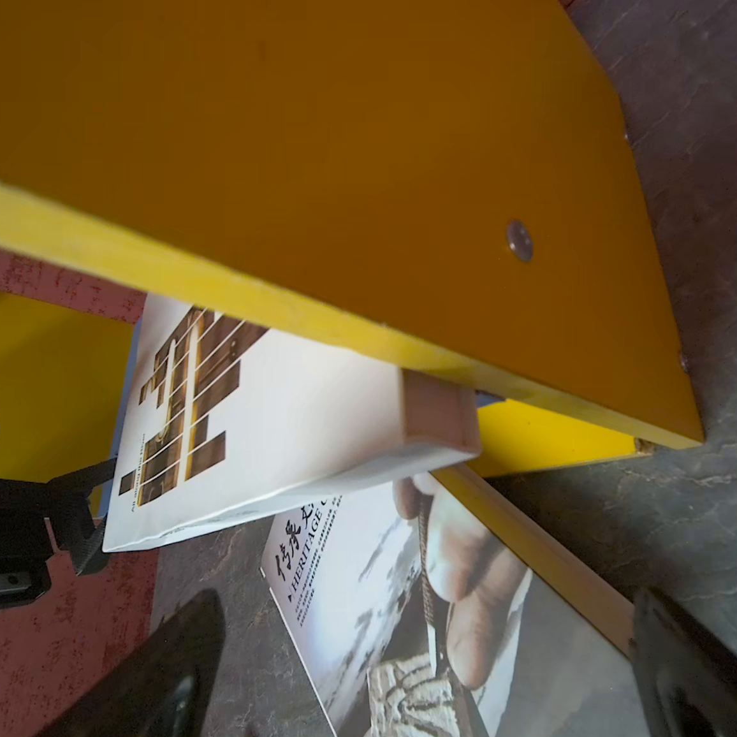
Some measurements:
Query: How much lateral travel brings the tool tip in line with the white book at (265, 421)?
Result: 1.8 in left.
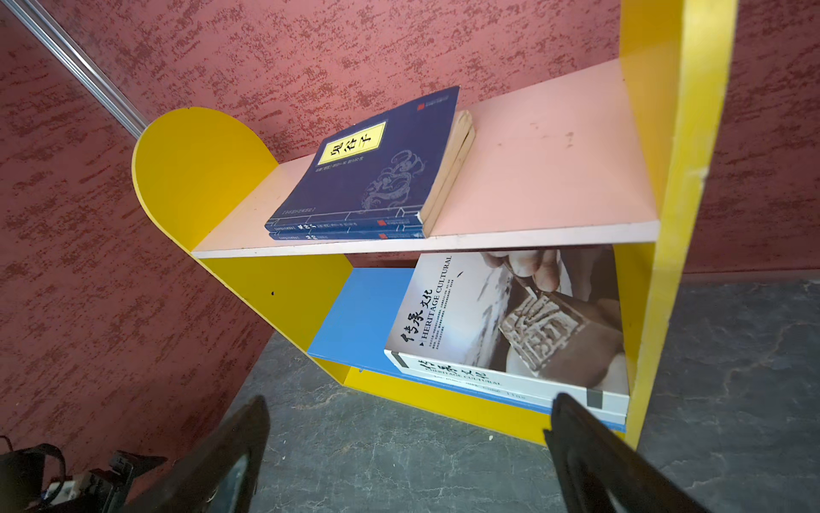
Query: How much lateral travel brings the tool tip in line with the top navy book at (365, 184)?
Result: 1.4 in left.
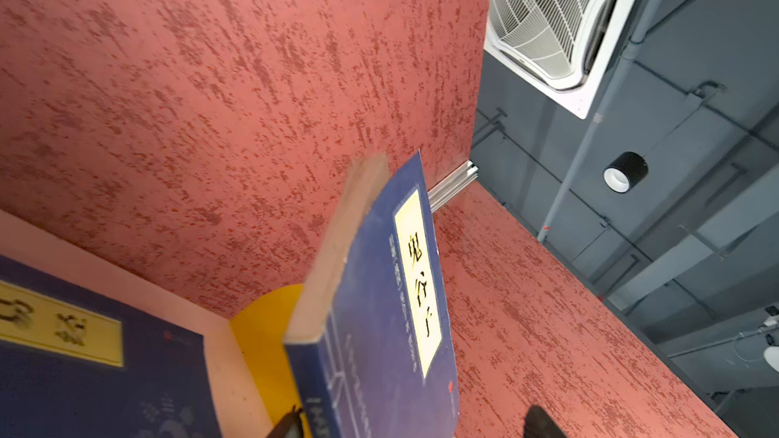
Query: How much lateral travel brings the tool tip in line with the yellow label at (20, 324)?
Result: 7.4 in left.
